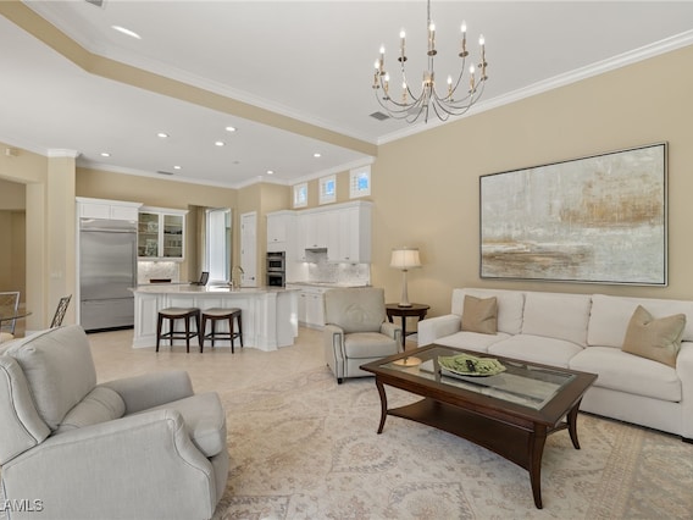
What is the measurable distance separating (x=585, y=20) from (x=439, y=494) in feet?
12.9

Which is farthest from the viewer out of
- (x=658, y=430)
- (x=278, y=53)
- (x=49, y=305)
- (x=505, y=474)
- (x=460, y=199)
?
(x=49, y=305)

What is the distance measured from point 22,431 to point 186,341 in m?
4.09

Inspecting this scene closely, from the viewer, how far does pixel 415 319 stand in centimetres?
563

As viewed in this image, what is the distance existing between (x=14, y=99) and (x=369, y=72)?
3.96m

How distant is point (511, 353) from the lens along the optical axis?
345cm

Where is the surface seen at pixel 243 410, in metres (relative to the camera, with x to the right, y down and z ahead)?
(-0.90, 1.31, 3.17)

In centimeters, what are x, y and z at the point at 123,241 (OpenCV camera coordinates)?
(-414, -35, 679)

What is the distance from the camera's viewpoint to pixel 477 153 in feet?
16.1

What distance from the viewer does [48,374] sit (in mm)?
1619

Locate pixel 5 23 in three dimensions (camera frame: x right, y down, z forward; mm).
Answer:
(-2558, -1771, 2748)

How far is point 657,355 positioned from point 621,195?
65.7 inches

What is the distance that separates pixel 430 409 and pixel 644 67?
3.95 m

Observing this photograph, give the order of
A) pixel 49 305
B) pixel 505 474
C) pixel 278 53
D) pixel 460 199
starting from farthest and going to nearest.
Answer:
pixel 49 305 > pixel 460 199 > pixel 278 53 > pixel 505 474

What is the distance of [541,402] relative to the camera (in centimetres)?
216

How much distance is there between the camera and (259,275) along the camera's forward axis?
313 inches

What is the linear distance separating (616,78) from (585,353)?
9.42 feet

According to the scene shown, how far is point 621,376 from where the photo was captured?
9.36 feet

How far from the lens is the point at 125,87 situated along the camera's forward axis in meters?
3.74

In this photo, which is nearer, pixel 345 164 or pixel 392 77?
pixel 392 77

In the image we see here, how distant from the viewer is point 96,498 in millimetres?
1594

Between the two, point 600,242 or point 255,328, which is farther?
point 255,328
